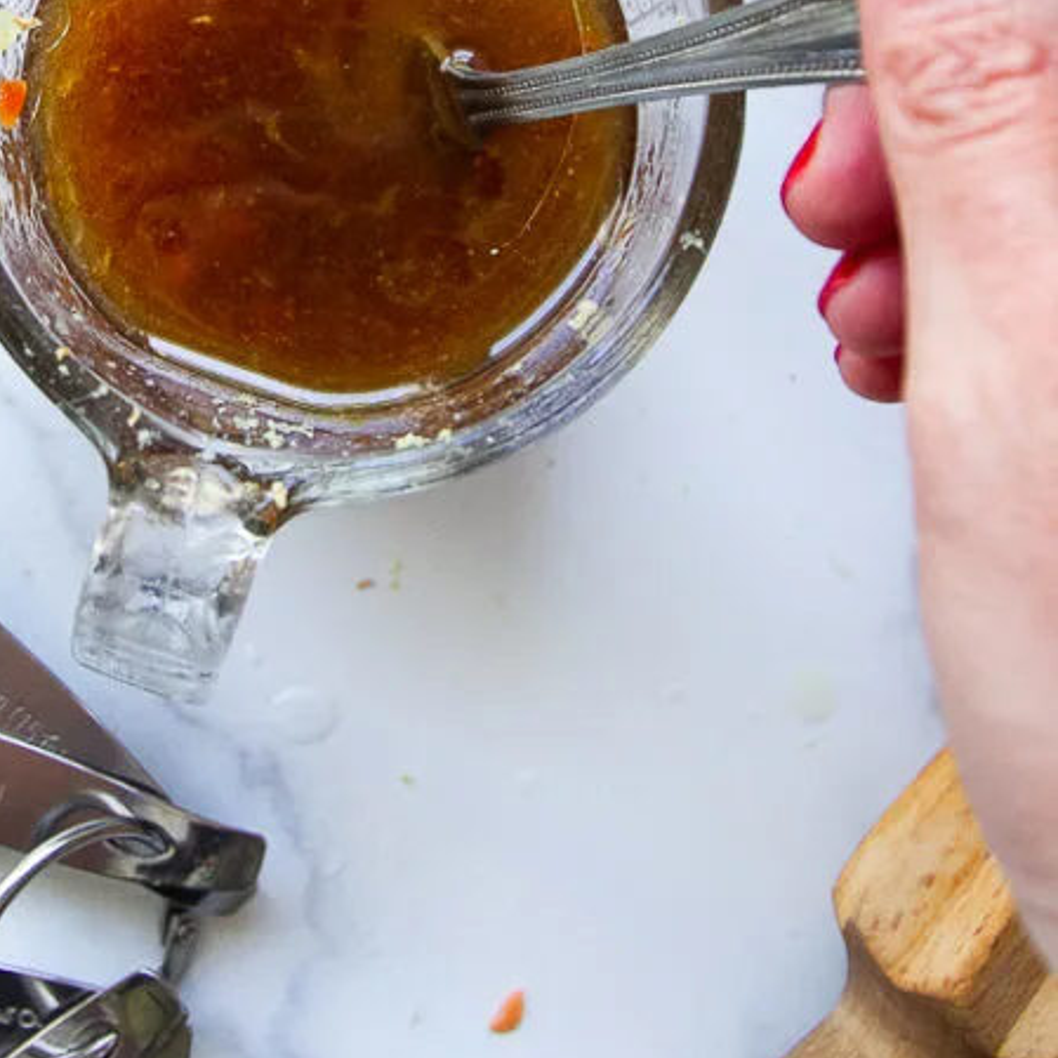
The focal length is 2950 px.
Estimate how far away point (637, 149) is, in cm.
39.4
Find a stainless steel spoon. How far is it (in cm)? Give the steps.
Location: (682, 62)
Edges: (455, 104), (856, 24)
Apparent span = √((856 − 455)² + (104 − 24)²) = 409 px
True span ≈ 4.6 cm
Distance = focal length × true span ÷ apparent span = 2950 × 4.6 ÷ 409 = 33.2 cm
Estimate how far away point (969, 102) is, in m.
0.312
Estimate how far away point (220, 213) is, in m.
0.395
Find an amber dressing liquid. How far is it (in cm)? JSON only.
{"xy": [319, 100], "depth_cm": 39.5}
